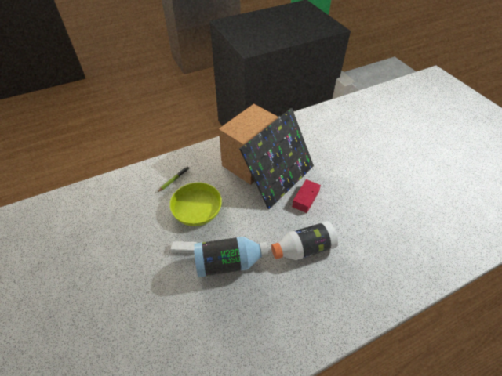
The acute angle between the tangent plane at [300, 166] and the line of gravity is 32°.
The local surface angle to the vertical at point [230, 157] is 0°.
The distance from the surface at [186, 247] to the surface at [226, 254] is 11 centimetres.
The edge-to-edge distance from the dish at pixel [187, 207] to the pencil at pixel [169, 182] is 4 centimetres.
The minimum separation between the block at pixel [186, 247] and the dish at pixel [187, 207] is 4 centimetres.
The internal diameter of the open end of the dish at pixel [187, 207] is 11 centimetres.
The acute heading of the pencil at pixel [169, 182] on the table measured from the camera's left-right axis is 52°.
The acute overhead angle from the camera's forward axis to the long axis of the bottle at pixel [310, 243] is 71°.
